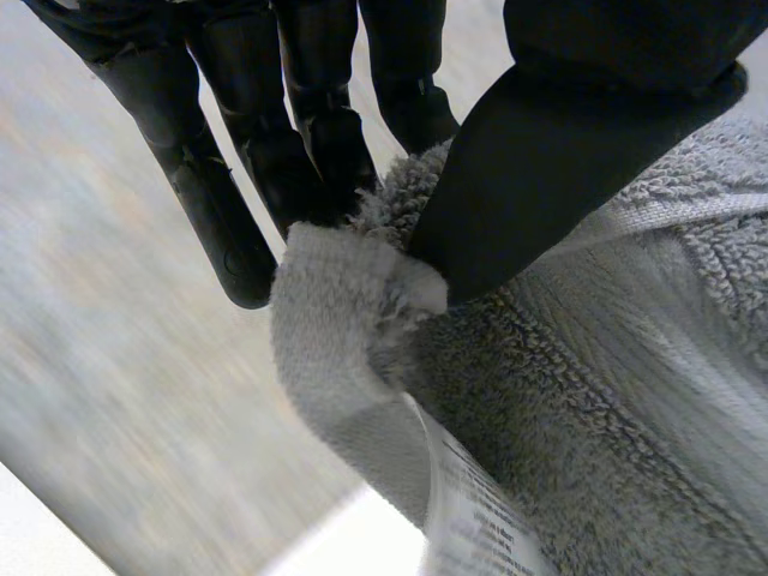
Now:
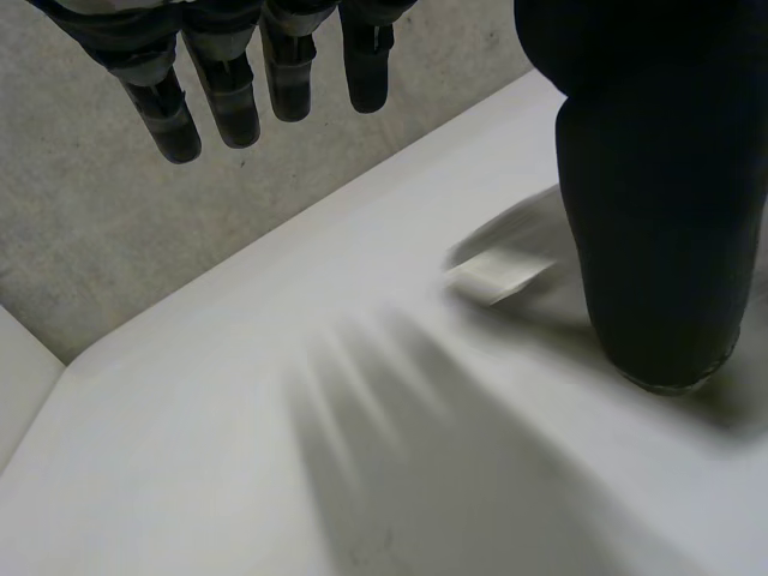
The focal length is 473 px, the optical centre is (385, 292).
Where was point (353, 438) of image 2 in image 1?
out of view
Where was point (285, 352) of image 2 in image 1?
out of view
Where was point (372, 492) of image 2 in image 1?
out of view
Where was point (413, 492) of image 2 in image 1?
out of view
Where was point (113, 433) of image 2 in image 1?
out of view
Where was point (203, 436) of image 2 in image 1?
out of view
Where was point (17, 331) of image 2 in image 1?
out of view
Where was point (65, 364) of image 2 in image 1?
out of view
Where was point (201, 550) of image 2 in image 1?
out of view
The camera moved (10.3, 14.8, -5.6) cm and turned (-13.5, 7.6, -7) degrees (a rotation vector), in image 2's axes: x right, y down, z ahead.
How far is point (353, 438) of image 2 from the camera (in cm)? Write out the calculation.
Match in image 1: out of view, so can't triangulate
Estimated depth ≈ 23.7 cm
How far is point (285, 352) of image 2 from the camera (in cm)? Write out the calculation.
Match in image 1: out of view, so can't triangulate
Estimated depth ≈ 35.2 cm
